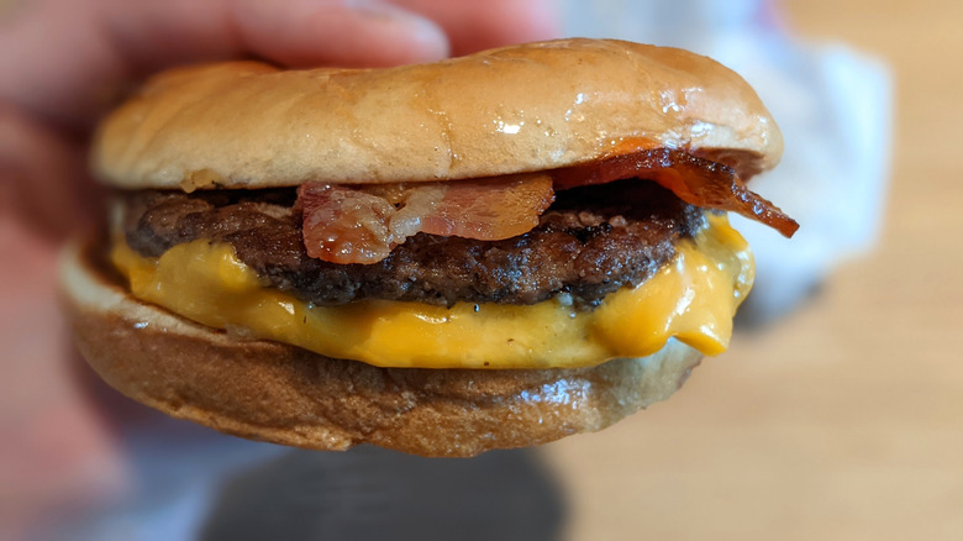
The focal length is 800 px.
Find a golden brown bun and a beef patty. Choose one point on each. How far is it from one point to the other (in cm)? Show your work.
Golden brown bun: at (433, 119), depth ≈ 10.9 cm
Beef patty: at (436, 264), depth ≈ 11.4 cm
Offset across the image ≈ 2.0 cm
Depth offset = 11.4 - 10.9 = 0.5 cm
Distance = sqrt(offset across the image^2 + depth offset^2) = sqrt(2.0^2 + 0.5^2) = 2.1 cm
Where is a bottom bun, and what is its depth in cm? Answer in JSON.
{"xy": [342, 387], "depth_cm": 12.2}
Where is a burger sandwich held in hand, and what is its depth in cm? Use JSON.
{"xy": [422, 242], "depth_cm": 11.6}
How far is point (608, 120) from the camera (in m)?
0.110
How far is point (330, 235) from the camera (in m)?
0.108
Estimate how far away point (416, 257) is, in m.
0.115
